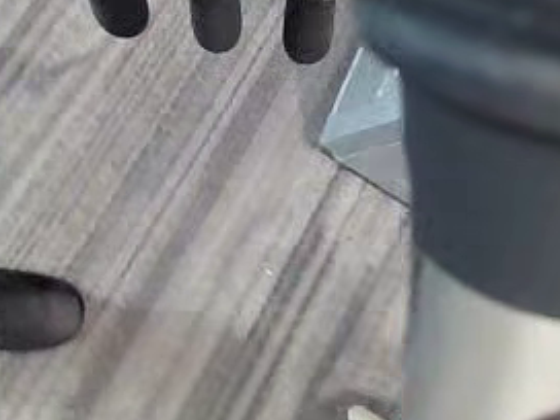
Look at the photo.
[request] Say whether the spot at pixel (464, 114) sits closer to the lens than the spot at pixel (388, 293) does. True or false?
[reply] true
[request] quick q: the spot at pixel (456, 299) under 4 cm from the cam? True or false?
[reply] false
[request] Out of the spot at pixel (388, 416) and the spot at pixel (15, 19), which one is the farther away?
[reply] the spot at pixel (388, 416)
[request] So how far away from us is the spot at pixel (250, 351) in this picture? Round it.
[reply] 64 cm
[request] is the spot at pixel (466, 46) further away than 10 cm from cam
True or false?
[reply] false
